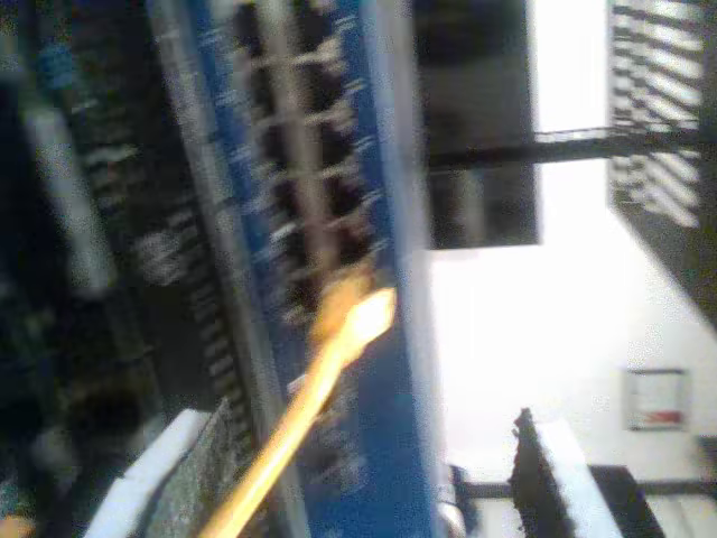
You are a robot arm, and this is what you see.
[request] depth of the spot at <57, 291>
I need it in cm.
[reply] Around 19.2 cm.
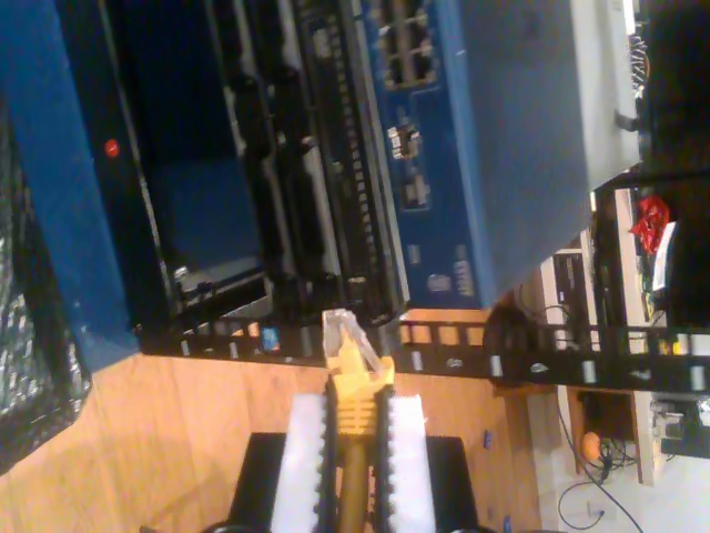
[request] depth of the rack at <445, 353>
I need it in cm.
[reply] Around 36.1 cm.
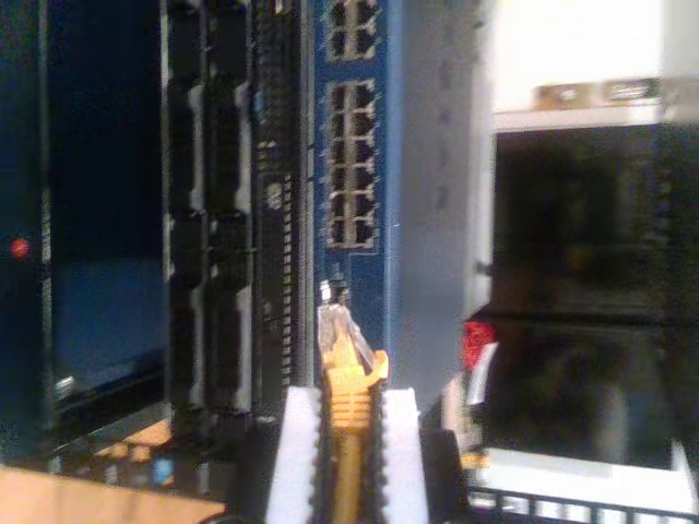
[request] depth of the blue switch at <352, 164>
I need it in cm.
[reply] Around 36.5 cm.
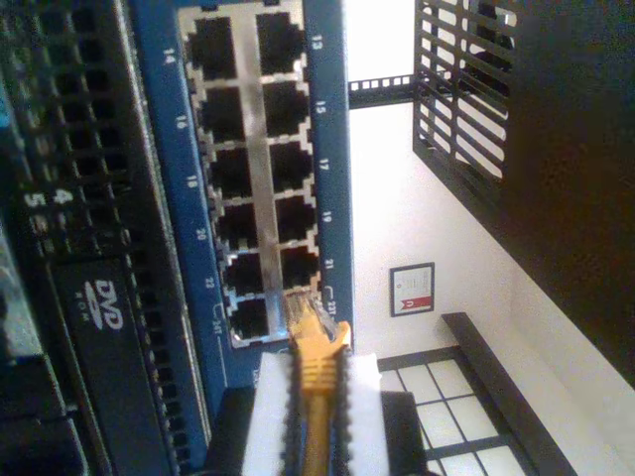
[request] depth of the blown-out bright wall at <397, 198>
I need it in cm.
[reply] Around 403.0 cm.
